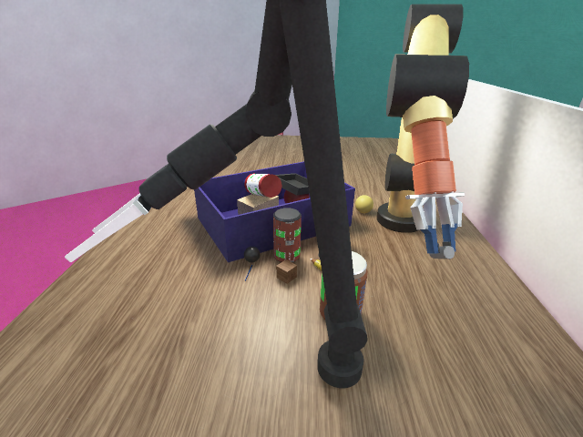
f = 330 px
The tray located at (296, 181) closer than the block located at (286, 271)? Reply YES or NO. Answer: NO
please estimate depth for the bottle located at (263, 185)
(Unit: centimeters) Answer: ~85.0 cm
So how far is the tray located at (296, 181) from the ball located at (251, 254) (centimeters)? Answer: ~34.8 cm
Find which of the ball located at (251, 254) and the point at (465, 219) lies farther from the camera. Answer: the point at (465, 219)
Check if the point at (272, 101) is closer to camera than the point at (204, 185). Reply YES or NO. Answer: YES
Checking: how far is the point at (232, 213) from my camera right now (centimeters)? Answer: ~103.2 cm
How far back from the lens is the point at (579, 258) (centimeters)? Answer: ~66.6 cm
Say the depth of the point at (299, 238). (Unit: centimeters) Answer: ~79.5 cm
